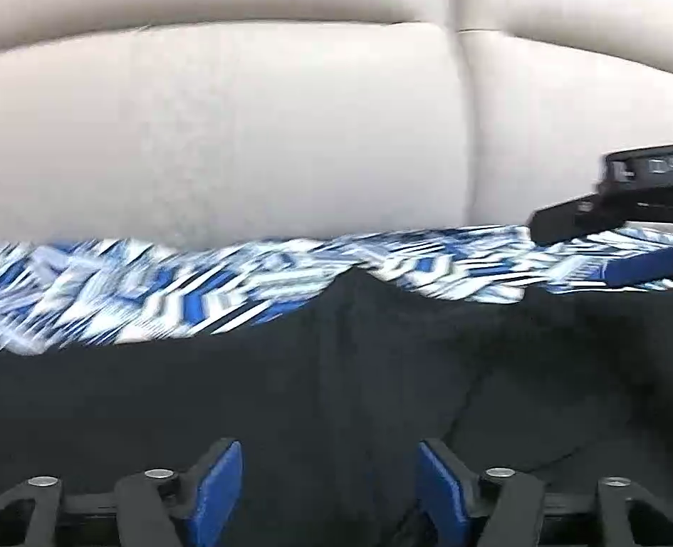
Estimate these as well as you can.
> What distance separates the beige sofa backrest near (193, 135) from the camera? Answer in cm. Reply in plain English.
It's about 50.3 centimetres away.
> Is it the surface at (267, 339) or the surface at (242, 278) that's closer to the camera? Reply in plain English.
The surface at (267, 339) is in front.
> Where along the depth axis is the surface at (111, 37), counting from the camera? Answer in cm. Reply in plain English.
Roughly 49.6 centimetres from the viewpoint.
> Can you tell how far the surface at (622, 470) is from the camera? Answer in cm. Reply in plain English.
About 23.5 centimetres.
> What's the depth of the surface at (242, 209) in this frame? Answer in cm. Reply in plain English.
I'd say 53.0 centimetres.
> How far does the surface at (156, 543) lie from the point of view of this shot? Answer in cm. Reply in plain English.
About 7.0 centimetres.
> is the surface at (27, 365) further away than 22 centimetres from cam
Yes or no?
yes
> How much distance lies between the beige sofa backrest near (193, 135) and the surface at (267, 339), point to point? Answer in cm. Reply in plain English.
Somewhere around 28.2 centimetres.
